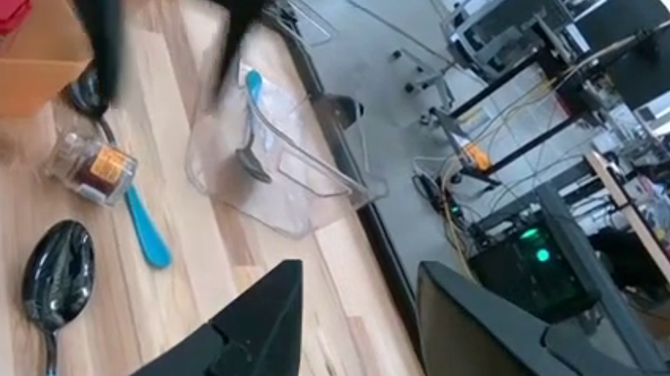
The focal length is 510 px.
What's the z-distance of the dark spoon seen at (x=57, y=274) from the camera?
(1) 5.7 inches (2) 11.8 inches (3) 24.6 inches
(2) 11.8 inches
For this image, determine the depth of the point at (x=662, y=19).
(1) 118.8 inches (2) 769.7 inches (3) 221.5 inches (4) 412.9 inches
(1) 118.8 inches
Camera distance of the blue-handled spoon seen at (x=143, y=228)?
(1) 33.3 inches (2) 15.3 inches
(2) 15.3 inches
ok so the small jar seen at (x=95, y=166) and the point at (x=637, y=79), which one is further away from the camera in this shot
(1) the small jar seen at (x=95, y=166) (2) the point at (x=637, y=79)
(2) the point at (x=637, y=79)
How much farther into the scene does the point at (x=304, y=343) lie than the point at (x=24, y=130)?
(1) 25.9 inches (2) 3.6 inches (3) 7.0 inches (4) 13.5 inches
(2) 3.6 inches
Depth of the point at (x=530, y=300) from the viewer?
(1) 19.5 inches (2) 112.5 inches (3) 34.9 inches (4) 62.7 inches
(2) 112.5 inches
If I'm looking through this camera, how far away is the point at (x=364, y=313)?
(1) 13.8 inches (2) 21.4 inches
(2) 21.4 inches
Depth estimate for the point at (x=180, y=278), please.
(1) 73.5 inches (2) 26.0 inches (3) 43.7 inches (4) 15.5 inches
(4) 15.5 inches
